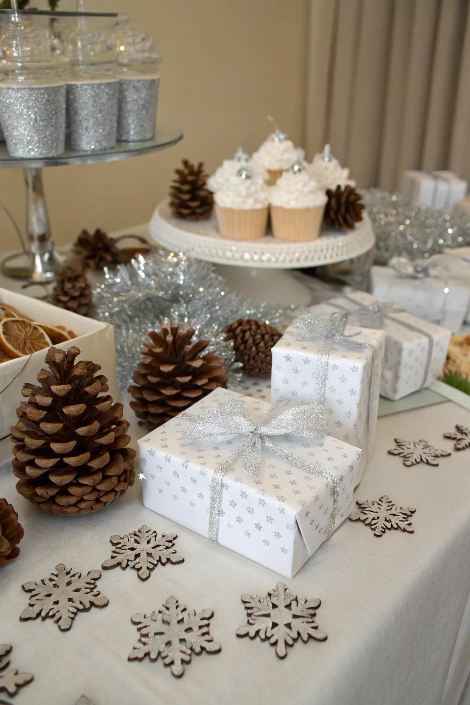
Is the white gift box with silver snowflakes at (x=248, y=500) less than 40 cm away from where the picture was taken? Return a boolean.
False
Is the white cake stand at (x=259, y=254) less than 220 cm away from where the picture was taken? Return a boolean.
True
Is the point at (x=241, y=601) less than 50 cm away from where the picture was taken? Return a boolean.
False
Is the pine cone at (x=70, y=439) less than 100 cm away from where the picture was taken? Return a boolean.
True
